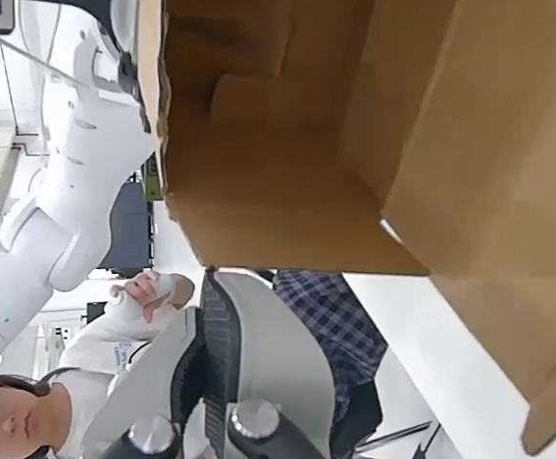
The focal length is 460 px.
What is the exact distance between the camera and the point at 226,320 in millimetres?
101

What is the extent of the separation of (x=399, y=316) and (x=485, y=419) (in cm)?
12.3

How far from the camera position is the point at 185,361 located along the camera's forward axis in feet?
0.33

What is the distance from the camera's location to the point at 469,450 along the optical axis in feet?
1.14

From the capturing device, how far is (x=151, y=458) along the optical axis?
0.07m

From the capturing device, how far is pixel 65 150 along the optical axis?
42.5 centimetres

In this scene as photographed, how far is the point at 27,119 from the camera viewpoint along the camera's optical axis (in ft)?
19.74

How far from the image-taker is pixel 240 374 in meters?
0.09

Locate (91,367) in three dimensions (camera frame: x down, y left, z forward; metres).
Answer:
(0.266, 0.370, 0.838)

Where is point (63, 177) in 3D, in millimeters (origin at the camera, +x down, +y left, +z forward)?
(-53, 215, 445)

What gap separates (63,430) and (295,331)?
0.82 metres

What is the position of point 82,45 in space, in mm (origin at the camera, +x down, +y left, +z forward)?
(-135, 144, 339)

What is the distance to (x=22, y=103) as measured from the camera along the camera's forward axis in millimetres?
5936

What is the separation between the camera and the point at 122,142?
1.374 feet
